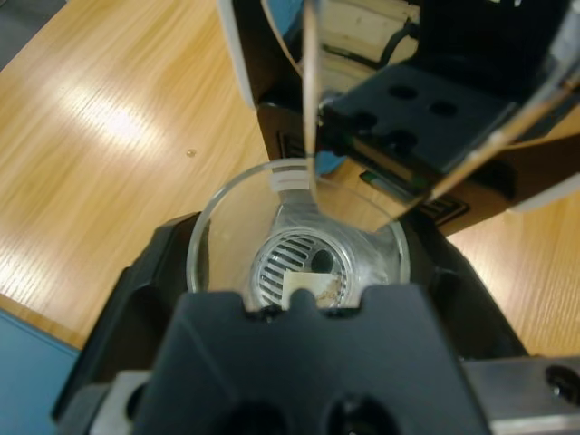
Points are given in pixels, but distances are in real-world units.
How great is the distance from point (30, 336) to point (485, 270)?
1.069ft

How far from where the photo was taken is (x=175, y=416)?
4.0 centimetres

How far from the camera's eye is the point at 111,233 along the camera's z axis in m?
0.204

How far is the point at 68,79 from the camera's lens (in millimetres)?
244

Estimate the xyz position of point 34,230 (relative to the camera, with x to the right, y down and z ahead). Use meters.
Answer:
(-0.203, -0.003, 0.205)

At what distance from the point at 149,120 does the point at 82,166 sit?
0.066 metres

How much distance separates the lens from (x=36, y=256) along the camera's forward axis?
199 mm

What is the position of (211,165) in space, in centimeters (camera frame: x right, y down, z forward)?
(-6.9, -5.7, 21.9)

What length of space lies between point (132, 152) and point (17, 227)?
0.105 metres

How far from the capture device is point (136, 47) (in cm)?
25.3

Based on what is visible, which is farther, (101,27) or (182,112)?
(101,27)

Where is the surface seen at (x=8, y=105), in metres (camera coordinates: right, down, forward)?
(-0.267, -0.120, 0.237)

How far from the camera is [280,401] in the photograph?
0.134 feet

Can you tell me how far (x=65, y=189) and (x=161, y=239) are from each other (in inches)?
7.45

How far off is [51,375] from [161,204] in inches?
5.38

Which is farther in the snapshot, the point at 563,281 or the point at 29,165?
the point at 29,165

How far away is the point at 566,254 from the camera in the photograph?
19.7 centimetres

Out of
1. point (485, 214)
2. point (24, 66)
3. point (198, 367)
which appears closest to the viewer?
point (198, 367)

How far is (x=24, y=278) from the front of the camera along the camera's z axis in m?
0.195

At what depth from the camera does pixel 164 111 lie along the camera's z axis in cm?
23.3

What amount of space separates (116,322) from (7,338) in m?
0.202

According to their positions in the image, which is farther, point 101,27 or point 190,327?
point 101,27

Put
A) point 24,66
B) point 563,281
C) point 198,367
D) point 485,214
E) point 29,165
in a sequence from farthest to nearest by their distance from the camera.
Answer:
1. point 24,66
2. point 29,165
3. point 563,281
4. point 485,214
5. point 198,367
